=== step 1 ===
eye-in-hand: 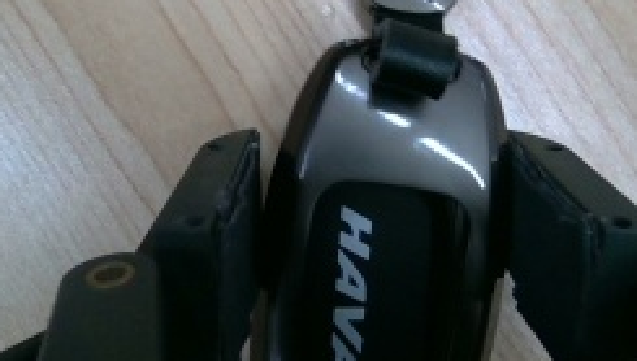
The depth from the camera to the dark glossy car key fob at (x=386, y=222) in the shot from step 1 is 0.080 m.
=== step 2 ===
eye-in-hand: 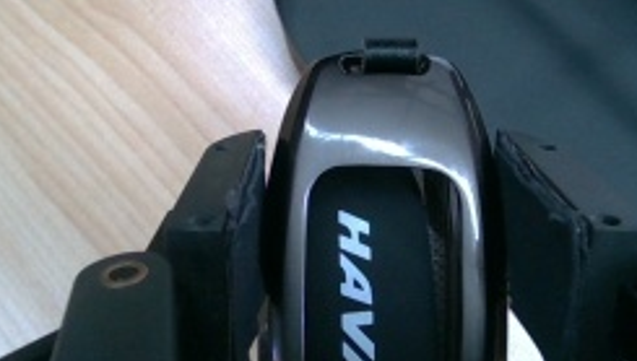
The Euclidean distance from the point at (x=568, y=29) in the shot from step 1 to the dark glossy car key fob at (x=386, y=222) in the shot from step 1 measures 0.059 m.
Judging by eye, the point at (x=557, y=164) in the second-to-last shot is 0.079 m from the camera.
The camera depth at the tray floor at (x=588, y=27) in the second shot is 0.242 m.
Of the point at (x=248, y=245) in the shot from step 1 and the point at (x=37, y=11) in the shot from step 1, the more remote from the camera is the point at (x=37, y=11) in the shot from step 1.
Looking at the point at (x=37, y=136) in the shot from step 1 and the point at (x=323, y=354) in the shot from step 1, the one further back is the point at (x=37, y=136) in the shot from step 1.
